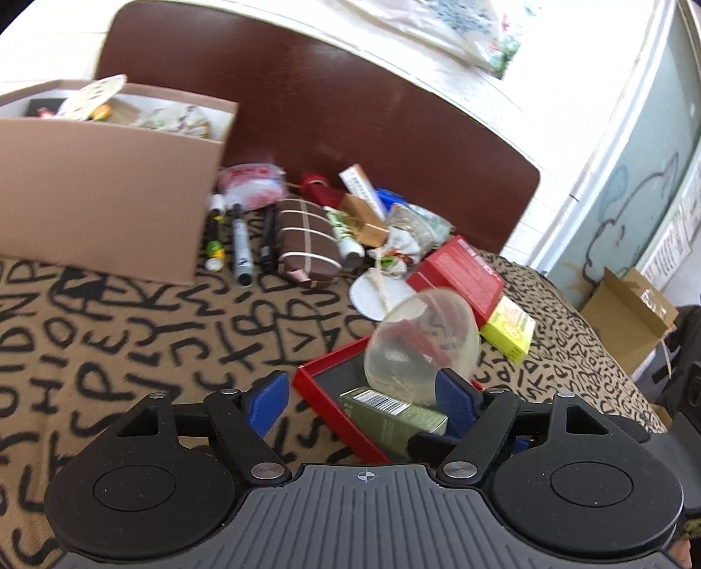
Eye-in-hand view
which of the brown pouch near (306, 241) and the brown cardboard container near (101, 184) does the camera see from farther away
brown pouch

Estimate the camera's range to the open carton near (626, 315). Use centimetres. Number only.
97.7

Between the yellow-green box near (508, 328) and the red tray near (324, 394), what's closest to the camera?
red tray

The red box near (460, 275) is how far from the camera (centimetres)? Number only.
38.0

Please report the distance between the lens and the dark headboard near (350, 109). Use centimetres. Number only.
42.9

Could you tell me how far apart the red tray near (324, 394) and the red box near (460, 275) really are (centimetres)? Number only.
24.7

In the actual world, the brown pouch near (306, 241) is how far from the dark headboard near (350, 109) (centimetres)? Number only.
25.7

Taking depth into account, what's the distance between the open carton near (626, 315) and the point at (320, 52) (centimetres)? Number only.
132.2

